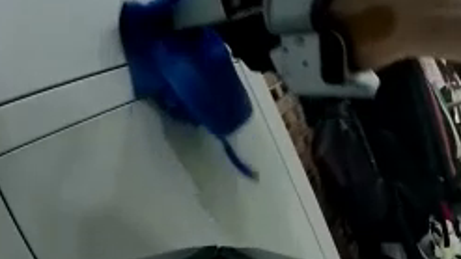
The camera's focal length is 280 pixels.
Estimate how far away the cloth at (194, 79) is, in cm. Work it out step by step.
True size ~ 8.6 cm
Edges: (142, 100), (234, 63)
Size in the image = sqrt((234 - 142)**2 + (100 - 63)**2) = 99 px
Depth = focal length * true size / size in the image = 280 * 8.6 / 99 = 24.3 cm
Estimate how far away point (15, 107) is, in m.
0.17
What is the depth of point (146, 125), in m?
0.23
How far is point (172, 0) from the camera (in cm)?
23.1
